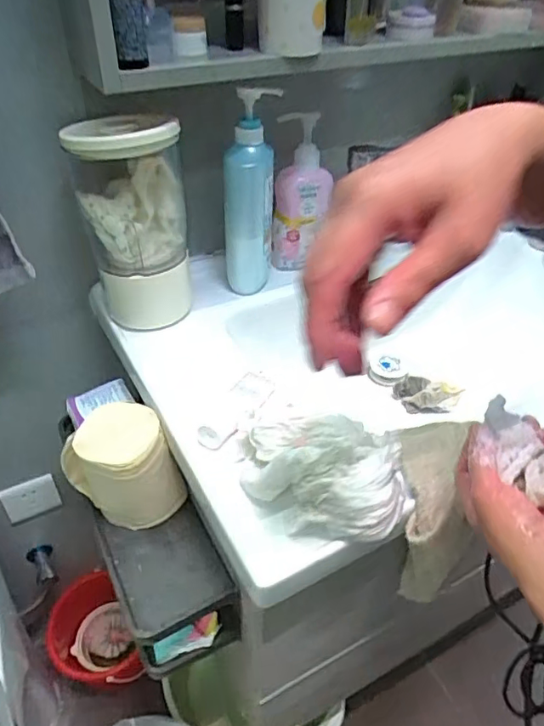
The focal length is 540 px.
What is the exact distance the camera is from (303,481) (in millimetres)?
464

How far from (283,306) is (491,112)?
510 millimetres

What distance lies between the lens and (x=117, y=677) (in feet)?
3.28

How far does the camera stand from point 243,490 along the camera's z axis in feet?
1.67

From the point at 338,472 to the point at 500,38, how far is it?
61.9 centimetres

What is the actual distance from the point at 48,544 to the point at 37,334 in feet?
1.38

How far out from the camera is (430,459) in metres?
0.53

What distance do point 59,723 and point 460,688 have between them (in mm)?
797

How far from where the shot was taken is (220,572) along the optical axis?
0.59 meters

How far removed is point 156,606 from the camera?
0.56m

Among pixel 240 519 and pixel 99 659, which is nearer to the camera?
pixel 240 519

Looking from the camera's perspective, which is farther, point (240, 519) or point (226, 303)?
point (226, 303)

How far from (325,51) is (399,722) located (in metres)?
1.17

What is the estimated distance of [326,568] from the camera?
1.576ft

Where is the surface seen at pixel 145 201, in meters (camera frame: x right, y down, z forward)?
(-0.154, -0.197, 0.660)

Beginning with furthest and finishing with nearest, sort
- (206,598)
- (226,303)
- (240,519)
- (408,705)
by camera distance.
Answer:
(408,705), (226,303), (206,598), (240,519)

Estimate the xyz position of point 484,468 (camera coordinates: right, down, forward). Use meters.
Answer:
(0.159, 0.079, 0.406)

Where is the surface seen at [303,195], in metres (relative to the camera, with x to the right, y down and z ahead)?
(0.044, -0.231, 0.751)

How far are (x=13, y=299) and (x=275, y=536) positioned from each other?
493 mm

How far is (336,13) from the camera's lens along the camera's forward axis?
58.8cm

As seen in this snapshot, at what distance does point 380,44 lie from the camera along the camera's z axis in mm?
633

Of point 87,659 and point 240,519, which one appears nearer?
point 240,519

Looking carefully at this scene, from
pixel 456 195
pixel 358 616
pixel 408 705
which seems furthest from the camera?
pixel 408 705
